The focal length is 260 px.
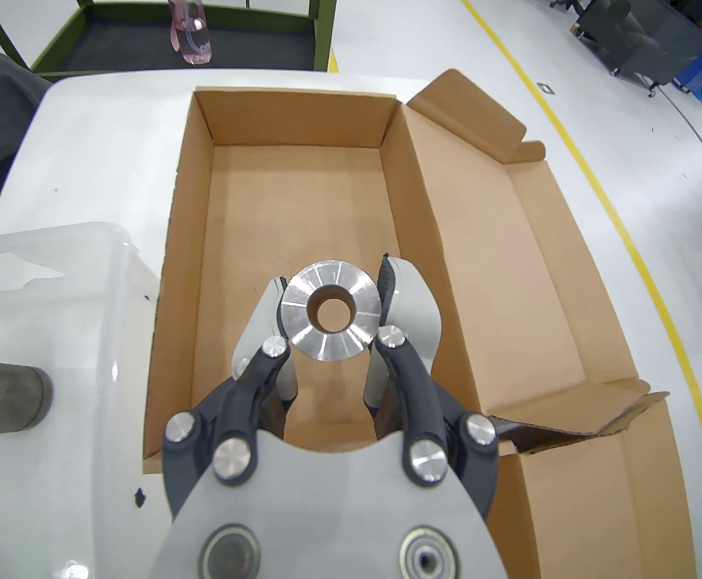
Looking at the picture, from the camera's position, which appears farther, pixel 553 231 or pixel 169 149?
pixel 553 231

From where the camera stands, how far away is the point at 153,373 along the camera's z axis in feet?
0.533

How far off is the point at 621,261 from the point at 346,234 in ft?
5.368

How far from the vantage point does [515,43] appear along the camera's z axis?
6.274 feet

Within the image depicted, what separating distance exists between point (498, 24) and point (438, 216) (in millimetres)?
3064

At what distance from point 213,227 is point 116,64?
0.717 meters

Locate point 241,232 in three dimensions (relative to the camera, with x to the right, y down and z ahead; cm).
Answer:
(-10.2, -5.2, 27.1)

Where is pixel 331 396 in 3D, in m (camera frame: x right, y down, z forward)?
(-0.007, 0.099, 0.228)

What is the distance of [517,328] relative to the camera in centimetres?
22.7

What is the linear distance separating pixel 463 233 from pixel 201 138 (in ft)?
0.908

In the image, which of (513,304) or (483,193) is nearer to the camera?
(513,304)

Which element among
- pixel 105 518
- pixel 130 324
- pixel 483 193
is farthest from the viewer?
pixel 483 193

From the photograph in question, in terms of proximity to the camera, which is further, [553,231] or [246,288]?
[553,231]

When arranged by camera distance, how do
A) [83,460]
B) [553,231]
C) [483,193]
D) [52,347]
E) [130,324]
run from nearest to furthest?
[130,324]
[83,460]
[52,347]
[483,193]
[553,231]

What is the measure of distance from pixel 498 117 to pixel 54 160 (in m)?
0.536

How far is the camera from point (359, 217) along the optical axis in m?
0.295

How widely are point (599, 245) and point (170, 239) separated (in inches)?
67.24

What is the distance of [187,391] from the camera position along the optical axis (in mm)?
208

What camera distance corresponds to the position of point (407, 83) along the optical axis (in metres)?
0.397

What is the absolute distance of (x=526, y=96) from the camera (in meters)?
1.594

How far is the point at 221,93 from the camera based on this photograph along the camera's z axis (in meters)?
0.253

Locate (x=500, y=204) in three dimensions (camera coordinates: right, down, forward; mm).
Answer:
(197, -95, 311)

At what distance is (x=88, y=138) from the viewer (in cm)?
29.6
